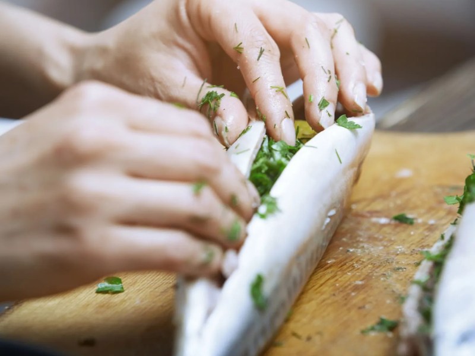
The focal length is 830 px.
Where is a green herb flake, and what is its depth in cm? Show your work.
Pixel: (381, 326)
Edge pixels: (361, 331), (398, 322)
Apparent size = √((398 - 361)² + (331 - 322)²) = 38 px
Real size ≈ 1.7 cm
Distance from the camera = focal length · real size / apparent size = 830 · 1.7 / 38 = 37.1 cm
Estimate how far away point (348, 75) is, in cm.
46.4
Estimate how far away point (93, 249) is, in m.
0.300
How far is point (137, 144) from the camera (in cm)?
30.5
